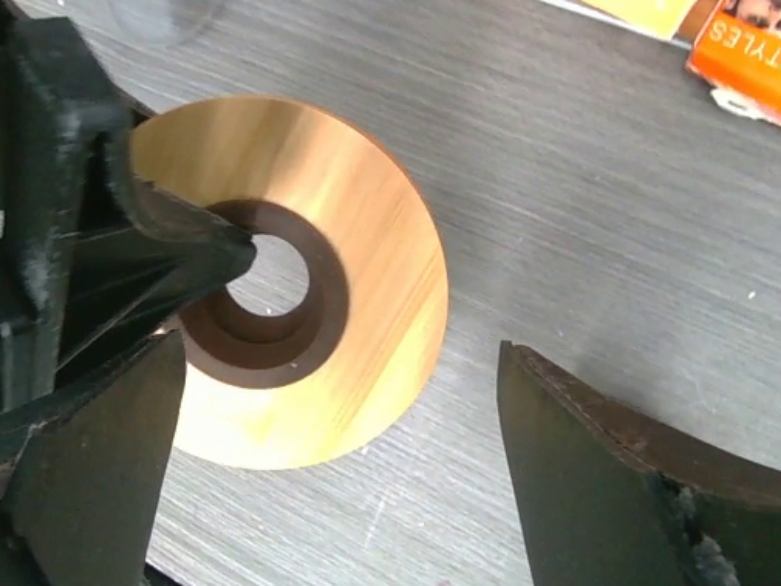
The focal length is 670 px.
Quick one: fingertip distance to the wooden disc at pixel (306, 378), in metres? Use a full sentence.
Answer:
Measured from the fingertips, the wooden disc at pixel (306, 378) is 0.063m away.
